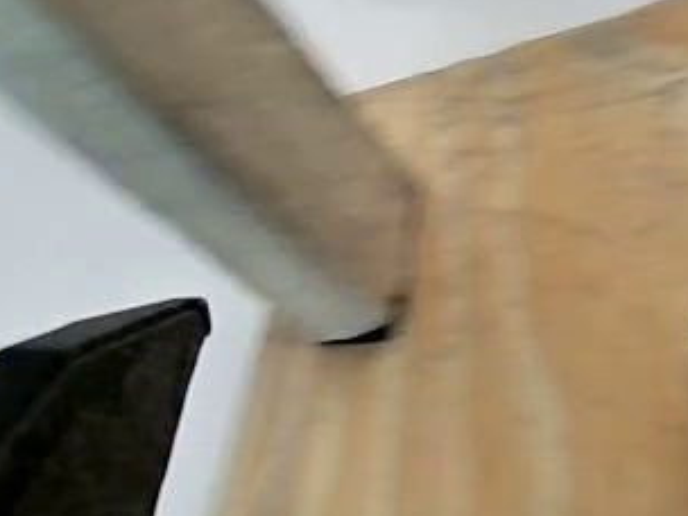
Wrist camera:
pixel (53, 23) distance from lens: 8 centimeters
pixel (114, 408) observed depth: 8 centimeters
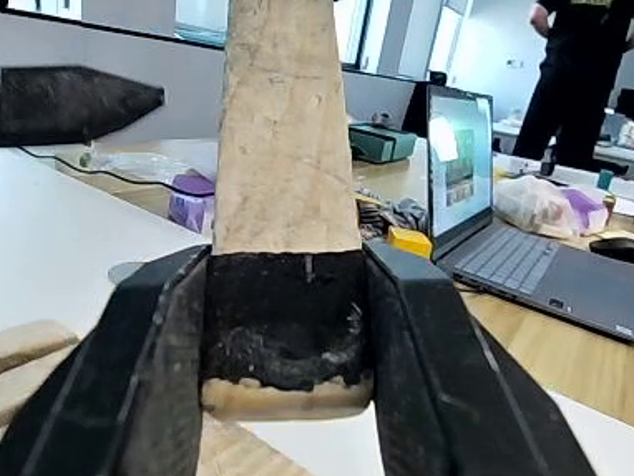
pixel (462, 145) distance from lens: 82 centimeters
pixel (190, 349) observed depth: 8 centimeters
